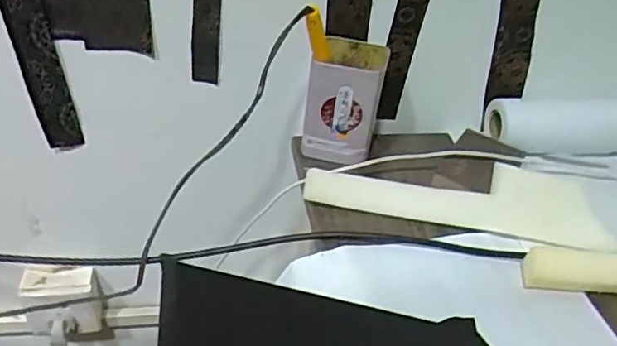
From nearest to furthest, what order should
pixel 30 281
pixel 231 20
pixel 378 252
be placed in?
pixel 378 252
pixel 231 20
pixel 30 281

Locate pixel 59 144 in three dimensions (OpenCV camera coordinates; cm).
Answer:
(-27.0, -3.1, 63.0)

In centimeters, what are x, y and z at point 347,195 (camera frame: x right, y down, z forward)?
(3.7, 2.2, 55.0)

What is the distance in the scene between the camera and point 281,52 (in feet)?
1.78

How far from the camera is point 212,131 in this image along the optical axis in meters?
0.64

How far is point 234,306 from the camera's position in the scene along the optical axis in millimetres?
402

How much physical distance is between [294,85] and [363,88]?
103 mm

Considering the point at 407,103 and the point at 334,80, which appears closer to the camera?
the point at 334,80

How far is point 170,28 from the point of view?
2.755ft

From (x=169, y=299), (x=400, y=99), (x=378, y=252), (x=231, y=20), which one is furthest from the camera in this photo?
(x=400, y=99)

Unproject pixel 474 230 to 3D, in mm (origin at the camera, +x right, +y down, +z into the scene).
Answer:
(154, 53, 538)

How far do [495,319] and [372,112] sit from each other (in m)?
0.22

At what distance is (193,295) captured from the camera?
396 mm

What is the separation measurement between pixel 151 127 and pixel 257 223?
185 millimetres

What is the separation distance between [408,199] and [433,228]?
0.04m

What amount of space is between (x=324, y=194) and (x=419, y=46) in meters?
0.20

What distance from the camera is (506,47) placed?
0.63m

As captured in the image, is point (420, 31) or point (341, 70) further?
point (420, 31)

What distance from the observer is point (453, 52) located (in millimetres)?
631

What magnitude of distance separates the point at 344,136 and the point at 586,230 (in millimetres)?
244

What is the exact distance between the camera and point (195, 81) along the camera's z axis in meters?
0.60

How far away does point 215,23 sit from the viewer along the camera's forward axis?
57.1 centimetres

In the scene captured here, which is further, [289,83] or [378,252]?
[289,83]
